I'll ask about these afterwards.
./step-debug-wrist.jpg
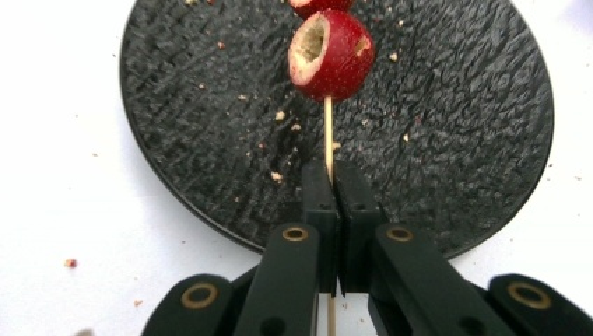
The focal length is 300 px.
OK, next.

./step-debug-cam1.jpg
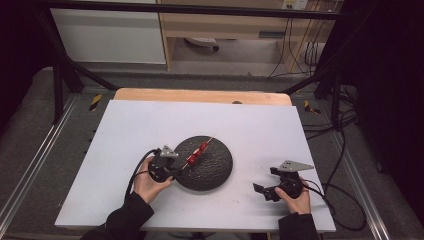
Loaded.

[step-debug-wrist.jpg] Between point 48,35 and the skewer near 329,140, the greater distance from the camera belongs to point 48,35.
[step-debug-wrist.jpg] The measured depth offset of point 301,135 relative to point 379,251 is 0.07 metres.
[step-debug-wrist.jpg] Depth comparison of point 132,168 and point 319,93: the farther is point 132,168.
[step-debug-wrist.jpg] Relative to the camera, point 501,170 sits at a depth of 0.14 metres.
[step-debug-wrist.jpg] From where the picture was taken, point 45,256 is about 0.12 metres away.
